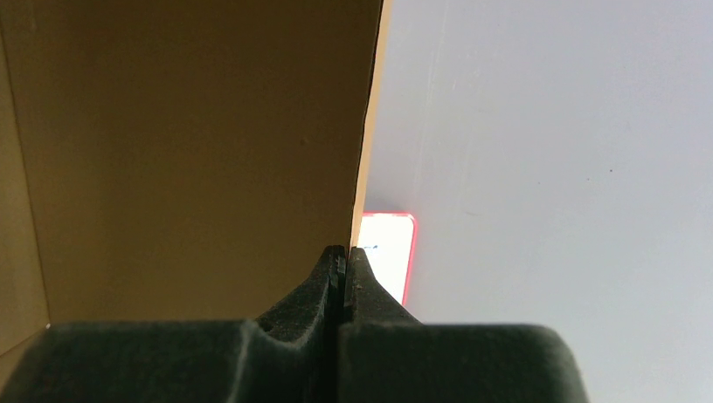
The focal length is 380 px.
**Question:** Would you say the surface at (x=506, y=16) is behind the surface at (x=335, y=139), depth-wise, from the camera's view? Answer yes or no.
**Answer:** Yes.

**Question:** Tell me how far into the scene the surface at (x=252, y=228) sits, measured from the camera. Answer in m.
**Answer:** ~0.188 meters.

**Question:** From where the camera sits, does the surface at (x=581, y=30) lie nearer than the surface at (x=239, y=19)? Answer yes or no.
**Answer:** No.

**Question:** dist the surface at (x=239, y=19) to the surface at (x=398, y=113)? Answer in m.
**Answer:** ~0.380 meters.

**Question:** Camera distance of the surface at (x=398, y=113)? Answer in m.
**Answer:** ~0.534 meters.

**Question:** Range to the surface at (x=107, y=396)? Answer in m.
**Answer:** ~0.029 meters.

